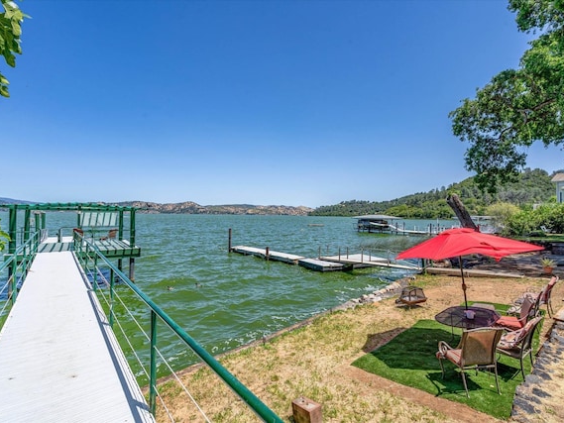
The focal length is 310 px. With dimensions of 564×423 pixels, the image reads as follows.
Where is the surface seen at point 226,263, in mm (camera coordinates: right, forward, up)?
(-4122, 23239, -3859)

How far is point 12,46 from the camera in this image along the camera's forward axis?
5.90ft

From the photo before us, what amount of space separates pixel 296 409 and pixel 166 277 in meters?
15.5

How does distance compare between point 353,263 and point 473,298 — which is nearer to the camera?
point 473,298

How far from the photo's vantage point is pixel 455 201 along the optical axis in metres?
17.2

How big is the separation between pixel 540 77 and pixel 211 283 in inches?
676

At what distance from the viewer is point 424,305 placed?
338 inches

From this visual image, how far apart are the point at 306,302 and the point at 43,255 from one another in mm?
9728

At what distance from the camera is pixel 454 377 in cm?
456

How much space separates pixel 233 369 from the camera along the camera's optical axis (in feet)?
18.9

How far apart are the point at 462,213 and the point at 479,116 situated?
5.48 meters

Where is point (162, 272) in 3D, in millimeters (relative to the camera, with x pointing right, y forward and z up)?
(-7303, 19158, -3758)

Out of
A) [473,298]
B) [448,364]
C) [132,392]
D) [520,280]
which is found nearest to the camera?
[132,392]

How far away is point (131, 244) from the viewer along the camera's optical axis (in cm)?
1616

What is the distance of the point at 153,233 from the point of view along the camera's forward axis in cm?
5328

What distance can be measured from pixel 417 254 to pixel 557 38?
1339cm

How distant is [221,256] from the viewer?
26.7 m

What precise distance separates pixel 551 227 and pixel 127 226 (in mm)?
66919

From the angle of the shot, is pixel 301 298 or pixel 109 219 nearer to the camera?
pixel 301 298

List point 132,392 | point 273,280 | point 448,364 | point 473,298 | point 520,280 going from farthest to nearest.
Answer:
point 273,280, point 520,280, point 473,298, point 448,364, point 132,392

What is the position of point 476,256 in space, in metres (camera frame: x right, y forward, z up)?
(11.78, 18.13, -2.70)

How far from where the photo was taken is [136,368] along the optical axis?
725 cm

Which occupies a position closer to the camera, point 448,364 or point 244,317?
point 448,364
